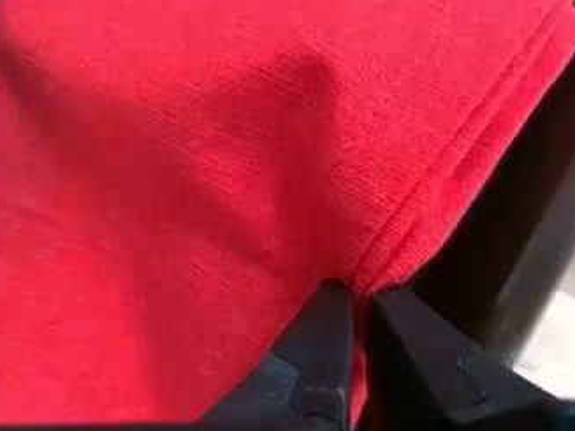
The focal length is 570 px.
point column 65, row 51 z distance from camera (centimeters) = 12.4
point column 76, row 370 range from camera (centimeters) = 13.6
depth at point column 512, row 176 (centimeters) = 12.3
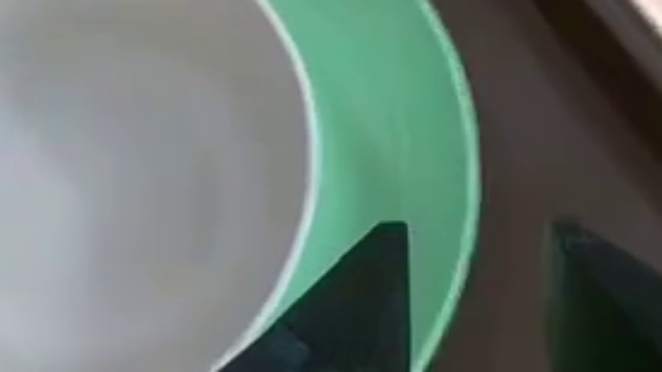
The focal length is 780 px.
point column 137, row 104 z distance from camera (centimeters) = 30.6
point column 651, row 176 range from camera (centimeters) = 30.7
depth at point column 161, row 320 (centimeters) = 27.6
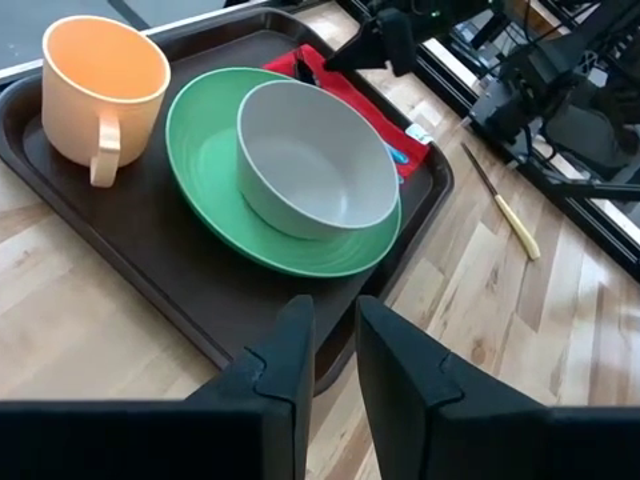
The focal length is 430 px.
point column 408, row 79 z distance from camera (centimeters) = 73.9
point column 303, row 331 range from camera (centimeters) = 8.4
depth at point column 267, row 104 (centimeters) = 41.9
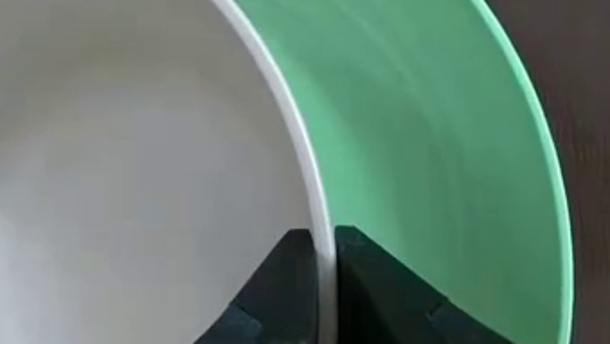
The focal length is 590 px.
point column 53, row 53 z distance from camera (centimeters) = 16.0
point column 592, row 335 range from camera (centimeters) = 17.5
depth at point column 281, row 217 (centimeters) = 14.0
